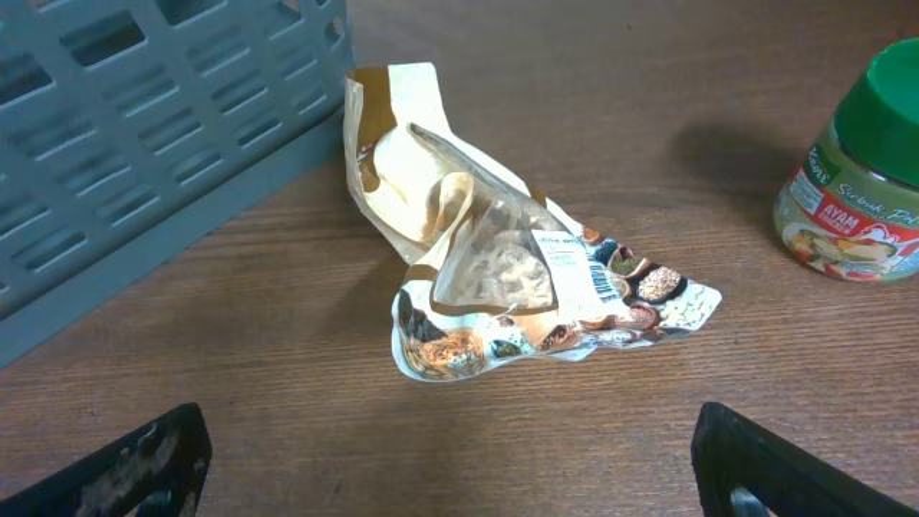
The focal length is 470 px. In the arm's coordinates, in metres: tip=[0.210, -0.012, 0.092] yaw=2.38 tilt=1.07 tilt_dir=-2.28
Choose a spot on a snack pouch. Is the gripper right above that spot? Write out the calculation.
Snack pouch: at (524, 287)
Spot straight below the gripper: (481, 508)
Offset right in the image ≈ 0.021 m
Offset up in the image ≈ 0.065 m
Image right, in the arm's axes = (cos(yaw), sin(yaw)) = (cos(2.38), sin(2.38)) = (-0.724, 0.690)
Image up, in the arm's axes = (-sin(yaw), cos(yaw)) = (-0.690, -0.724)
Move = offset right * image right + offset up * image up = 0.021 * (-0.724, 0.690) + 0.065 * (-0.690, -0.724) = (-0.060, -0.033) m
Target = tip + move = (0.210, -0.012) + (-0.060, -0.033) = (0.150, -0.045) m
Distance to move = sqrt((-0.060)^2 + (-0.033)^2) = 0.068 m
Lined up (within 0.02 m)? 0.068 >= 0.02, so no
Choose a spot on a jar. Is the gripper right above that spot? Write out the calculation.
Jar: at (847, 203)
Spot straight below the gripper: (481, 508)
Offset right in the image ≈ 0.157 m
Offset up in the image ≈ 0.104 m
Image right, in the arm's axes = (cos(yaw), sin(yaw)) = (cos(2.38), sin(2.38)) = (-0.724, 0.690)
Image up, in the arm's axes = (-sin(yaw), cos(yaw)) = (-0.690, -0.724)
Move = offset right * image right + offset up * image up = 0.157 * (-0.724, 0.690) + 0.104 * (-0.690, -0.724) = (-0.185, 0.033) m
Target = tip + move = (0.210, -0.012) + (-0.185, 0.033) = (0.025, 0.021) m
Distance to move = sqrt((-0.185)^2 + 0.033^2) = 0.188 m
Lined up (within 0.02 m)? 0.188 >= 0.02, so no
